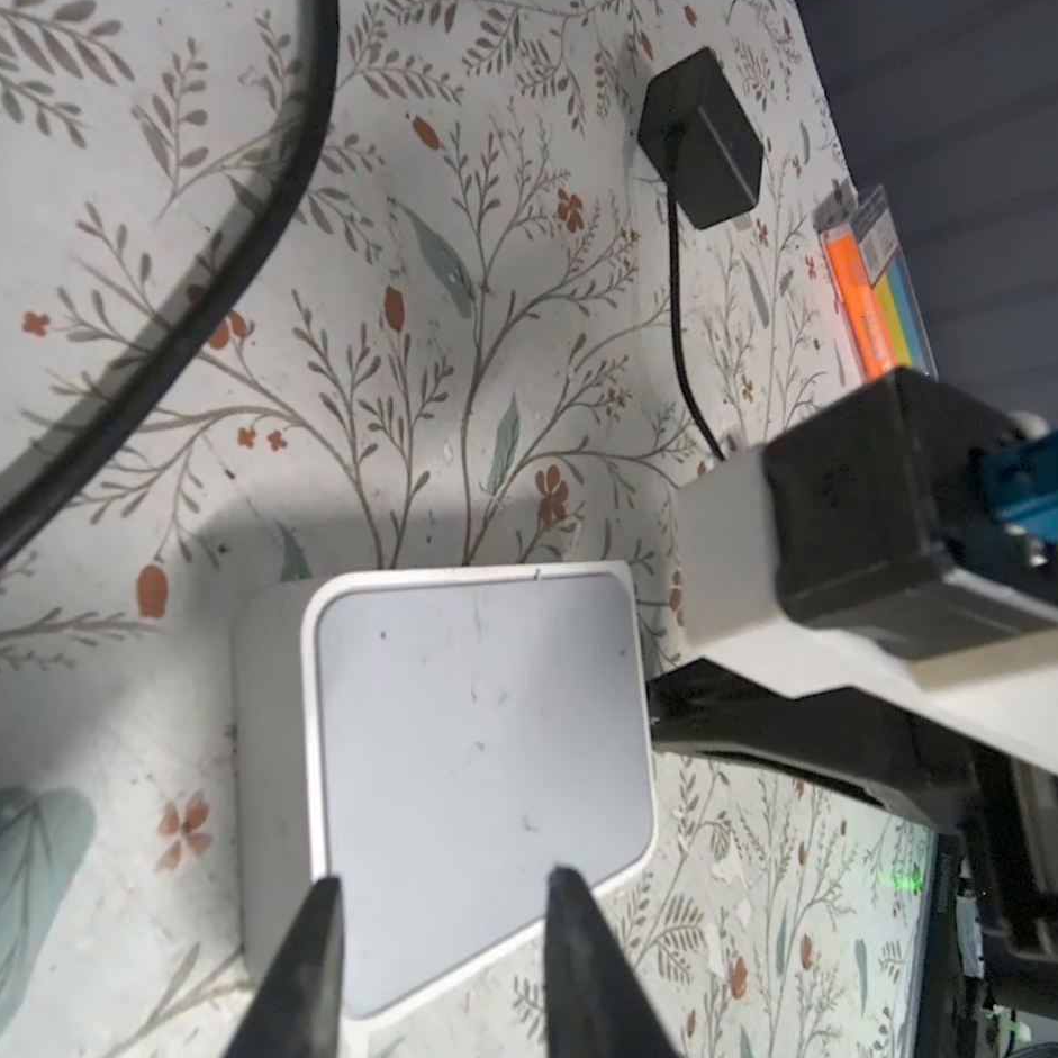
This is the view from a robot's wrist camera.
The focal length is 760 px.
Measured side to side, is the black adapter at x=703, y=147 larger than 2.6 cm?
yes
